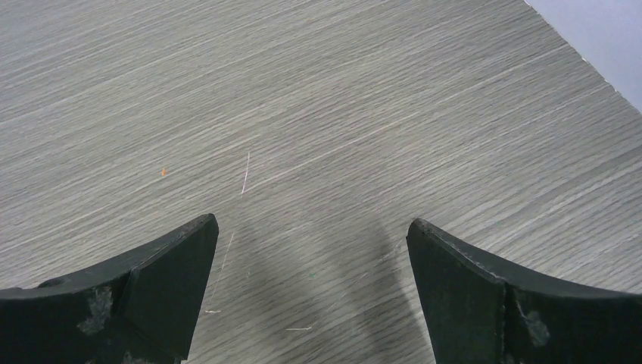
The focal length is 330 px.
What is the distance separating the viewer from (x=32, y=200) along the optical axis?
207 millimetres

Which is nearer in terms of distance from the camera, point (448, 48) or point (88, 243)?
point (88, 243)

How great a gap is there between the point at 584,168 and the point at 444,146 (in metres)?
0.081

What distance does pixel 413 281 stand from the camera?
17.3 centimetres

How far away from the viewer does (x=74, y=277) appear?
0.265 ft

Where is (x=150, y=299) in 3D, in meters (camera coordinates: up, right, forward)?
(-0.032, -0.047, 0.092)

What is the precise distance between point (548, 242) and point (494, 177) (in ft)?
0.145

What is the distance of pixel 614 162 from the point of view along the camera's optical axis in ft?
0.629

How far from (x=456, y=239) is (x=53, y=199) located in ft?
0.774

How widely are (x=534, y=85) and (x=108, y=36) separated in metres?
0.319

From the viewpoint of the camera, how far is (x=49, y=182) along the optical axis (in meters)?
0.212

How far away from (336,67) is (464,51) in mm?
91

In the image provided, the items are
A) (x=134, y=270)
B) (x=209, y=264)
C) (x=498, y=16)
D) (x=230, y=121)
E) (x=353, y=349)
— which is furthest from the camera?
(x=498, y=16)

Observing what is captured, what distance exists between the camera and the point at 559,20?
235mm

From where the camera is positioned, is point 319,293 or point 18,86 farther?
point 18,86

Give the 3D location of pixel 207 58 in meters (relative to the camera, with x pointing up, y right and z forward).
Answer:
(0.095, -0.082, 0.243)

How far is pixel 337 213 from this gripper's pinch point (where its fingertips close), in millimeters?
44

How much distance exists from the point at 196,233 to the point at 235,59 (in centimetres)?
16.0

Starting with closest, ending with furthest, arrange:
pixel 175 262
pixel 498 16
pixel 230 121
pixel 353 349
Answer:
pixel 175 262, pixel 353 349, pixel 230 121, pixel 498 16

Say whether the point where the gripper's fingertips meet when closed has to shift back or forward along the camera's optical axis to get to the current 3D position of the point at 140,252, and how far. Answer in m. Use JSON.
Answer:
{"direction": "back", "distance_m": 0.048}

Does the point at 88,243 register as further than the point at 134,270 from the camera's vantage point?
Yes

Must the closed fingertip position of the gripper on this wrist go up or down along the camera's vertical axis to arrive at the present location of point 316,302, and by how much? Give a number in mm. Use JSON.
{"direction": "down", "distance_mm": 43}

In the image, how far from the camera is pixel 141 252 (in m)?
0.100

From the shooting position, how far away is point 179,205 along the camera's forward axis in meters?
0.199

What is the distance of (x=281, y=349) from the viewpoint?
165mm

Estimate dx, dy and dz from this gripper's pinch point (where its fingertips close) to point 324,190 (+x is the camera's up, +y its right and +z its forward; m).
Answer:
(0.015, 0.007, 0.047)

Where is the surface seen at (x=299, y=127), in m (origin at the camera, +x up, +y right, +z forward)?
(0.039, -0.011, 0.215)
